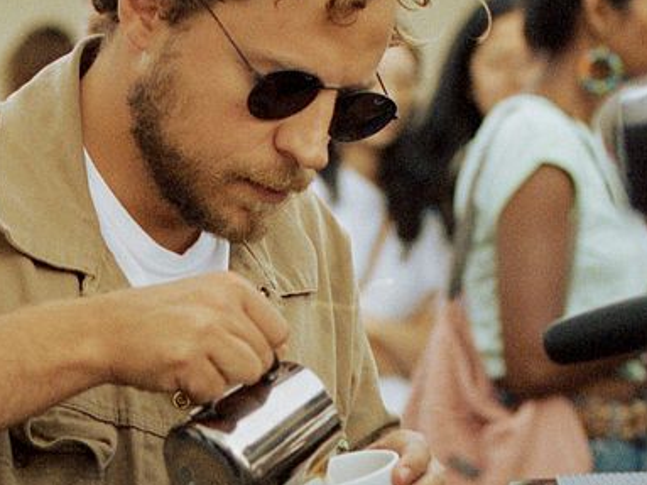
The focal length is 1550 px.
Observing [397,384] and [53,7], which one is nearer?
[397,384]

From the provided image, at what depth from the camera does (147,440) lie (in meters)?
1.73

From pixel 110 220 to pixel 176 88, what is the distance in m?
0.18

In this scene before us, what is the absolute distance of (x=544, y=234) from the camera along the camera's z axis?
2.76 metres

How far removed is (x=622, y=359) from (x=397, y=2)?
100cm

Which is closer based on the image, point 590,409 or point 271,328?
point 271,328

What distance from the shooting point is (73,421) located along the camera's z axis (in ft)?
5.52

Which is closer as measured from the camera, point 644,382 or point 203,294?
point 203,294

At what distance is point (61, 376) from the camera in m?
1.43

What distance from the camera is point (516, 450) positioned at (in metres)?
2.69

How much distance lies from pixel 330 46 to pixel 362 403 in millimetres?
484

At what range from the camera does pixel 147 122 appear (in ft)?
6.06

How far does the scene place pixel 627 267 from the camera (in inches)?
111

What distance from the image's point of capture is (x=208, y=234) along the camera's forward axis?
1933 mm

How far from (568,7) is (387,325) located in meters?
1.32

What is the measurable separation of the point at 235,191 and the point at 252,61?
158 millimetres

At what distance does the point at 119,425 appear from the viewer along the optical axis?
1.73 metres

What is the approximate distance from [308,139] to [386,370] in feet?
7.52

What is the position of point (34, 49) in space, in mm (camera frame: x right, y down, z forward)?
(-801, -535, 4283)

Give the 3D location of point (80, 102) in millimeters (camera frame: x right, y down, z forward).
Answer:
(-300, -173, 1907)

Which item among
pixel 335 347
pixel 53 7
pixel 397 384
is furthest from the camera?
pixel 53 7

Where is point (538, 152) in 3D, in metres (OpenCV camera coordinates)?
(0.38, -0.16, 2.80)

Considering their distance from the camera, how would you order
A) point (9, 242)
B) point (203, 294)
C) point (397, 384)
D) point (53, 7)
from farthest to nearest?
1. point (53, 7)
2. point (397, 384)
3. point (9, 242)
4. point (203, 294)
